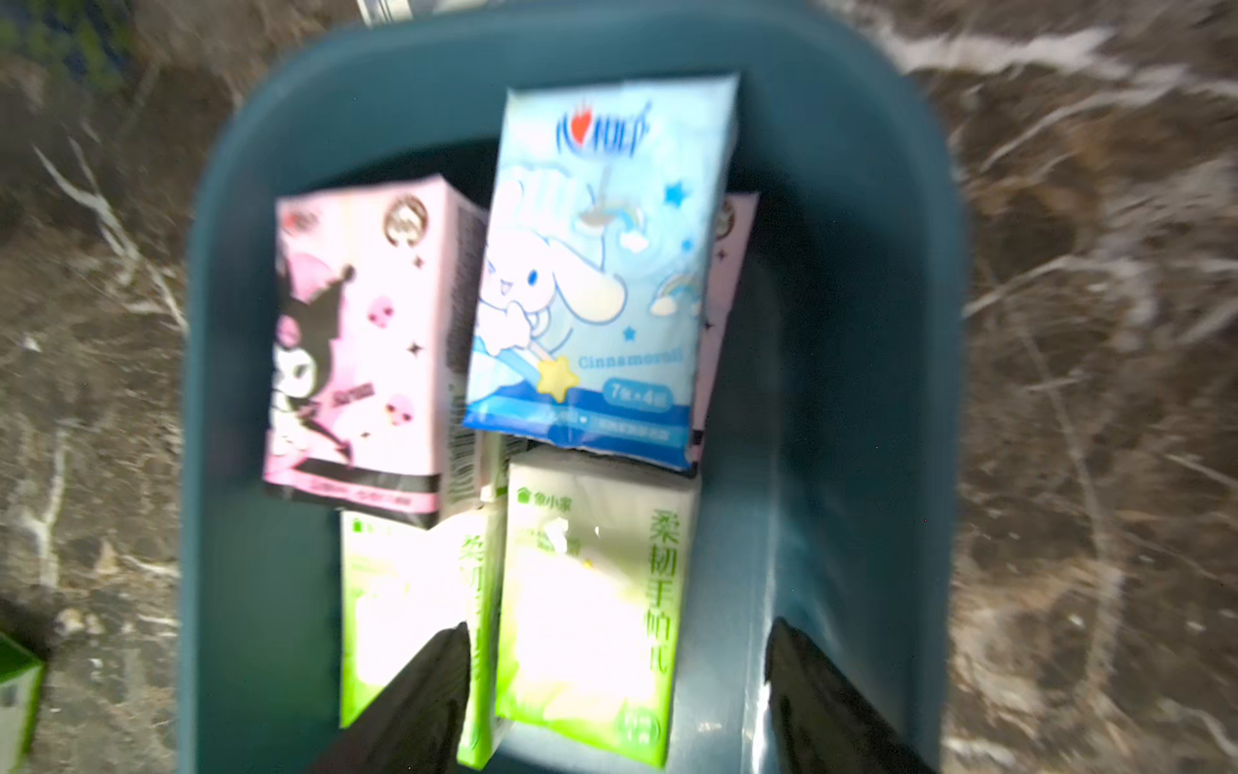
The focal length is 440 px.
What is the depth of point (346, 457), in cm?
10.3
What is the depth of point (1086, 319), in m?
0.127
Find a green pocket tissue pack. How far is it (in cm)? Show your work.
Position in the image: (599, 517)
Opposite edges: (503, 594), (680, 616)
Size in pixels = sqrt((680 - 503)^2 + (616 - 594)^2) = 178 px
True size ≈ 5.0 cm
Depth = focal length * true size / size in pixels = 440 * 5.0 / 178 = 12.4 cm
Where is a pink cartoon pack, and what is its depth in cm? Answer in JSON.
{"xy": [371, 447], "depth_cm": 10.1}
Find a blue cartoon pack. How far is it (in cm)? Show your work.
Position in the image: (612, 157)
Opposite edges: (486, 243), (706, 272)
Size in pixels = sqrt((706 - 486)^2 + (272 - 243)^2) = 222 px
True size ≈ 4.9 cm
Depth = focal length * true size / size in pixels = 440 * 4.9 / 222 = 9.7 cm
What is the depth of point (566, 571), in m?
0.120
